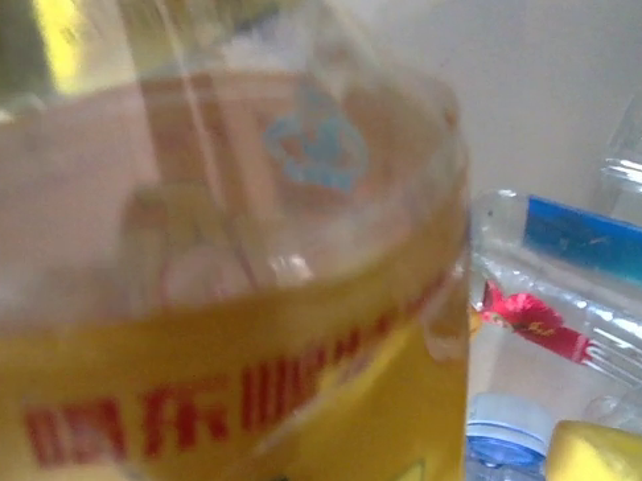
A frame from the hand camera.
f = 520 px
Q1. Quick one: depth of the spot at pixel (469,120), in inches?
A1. 13.6 in from the camera.

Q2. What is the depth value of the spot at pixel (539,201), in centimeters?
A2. About 23.2 cm.

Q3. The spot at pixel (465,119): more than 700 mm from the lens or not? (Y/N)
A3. N

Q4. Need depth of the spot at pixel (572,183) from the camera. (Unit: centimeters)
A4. About 29.6 cm from the camera.

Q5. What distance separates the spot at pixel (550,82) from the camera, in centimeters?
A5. 34.4 cm or so.

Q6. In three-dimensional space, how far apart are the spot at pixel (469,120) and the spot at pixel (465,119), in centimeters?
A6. About 0.3 cm apart.

